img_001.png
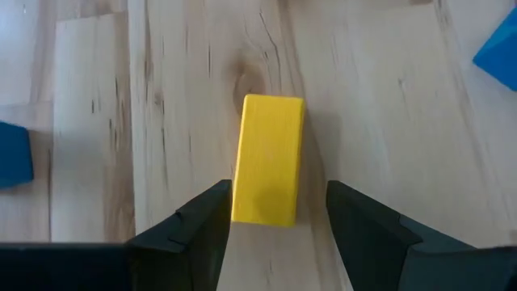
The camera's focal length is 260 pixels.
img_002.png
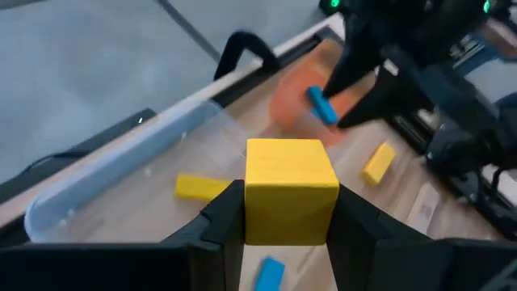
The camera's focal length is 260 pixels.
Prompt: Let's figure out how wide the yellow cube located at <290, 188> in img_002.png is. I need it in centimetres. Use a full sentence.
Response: Width-wise, the yellow cube located at <290, 188> in img_002.png comes in at 3.0cm.

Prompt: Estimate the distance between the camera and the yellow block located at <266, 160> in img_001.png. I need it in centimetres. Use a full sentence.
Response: The camera sees the yellow block located at <266, 160> in img_001.png at a depth of 11.6cm.

